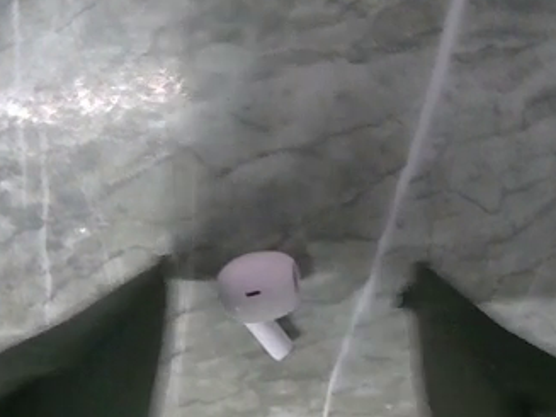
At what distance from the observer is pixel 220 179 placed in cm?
14.1

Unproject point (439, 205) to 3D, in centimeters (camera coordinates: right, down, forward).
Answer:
(3.4, -0.1, 13.8)

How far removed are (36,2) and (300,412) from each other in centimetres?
11.8

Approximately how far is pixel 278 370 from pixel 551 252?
7.3 cm

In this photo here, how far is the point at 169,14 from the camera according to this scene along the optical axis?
123 millimetres

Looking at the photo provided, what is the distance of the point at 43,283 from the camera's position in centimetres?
16.5

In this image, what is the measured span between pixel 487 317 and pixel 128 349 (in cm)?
6.1

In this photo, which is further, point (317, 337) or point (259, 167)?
point (317, 337)

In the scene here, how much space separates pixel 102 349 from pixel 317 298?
0.210ft

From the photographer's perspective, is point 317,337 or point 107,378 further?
point 317,337

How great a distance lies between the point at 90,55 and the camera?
0.426 feet

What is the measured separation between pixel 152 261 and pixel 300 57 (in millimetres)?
61

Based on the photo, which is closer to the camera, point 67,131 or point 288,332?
point 67,131

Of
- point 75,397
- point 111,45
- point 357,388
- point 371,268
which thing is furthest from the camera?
point 357,388

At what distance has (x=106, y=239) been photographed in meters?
0.154

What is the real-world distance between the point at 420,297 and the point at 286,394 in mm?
60

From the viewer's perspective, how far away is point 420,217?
5.50 inches

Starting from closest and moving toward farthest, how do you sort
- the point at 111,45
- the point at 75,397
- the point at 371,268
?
the point at 75,397
the point at 111,45
the point at 371,268

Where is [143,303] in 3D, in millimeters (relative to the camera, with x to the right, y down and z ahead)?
(-25, 17, 125)

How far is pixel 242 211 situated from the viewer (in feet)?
0.476

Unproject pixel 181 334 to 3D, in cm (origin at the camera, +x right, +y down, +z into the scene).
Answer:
(-2.4, 3.1, 16.8)

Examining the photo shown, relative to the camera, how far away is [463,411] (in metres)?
0.094

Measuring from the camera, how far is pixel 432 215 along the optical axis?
0.139 meters
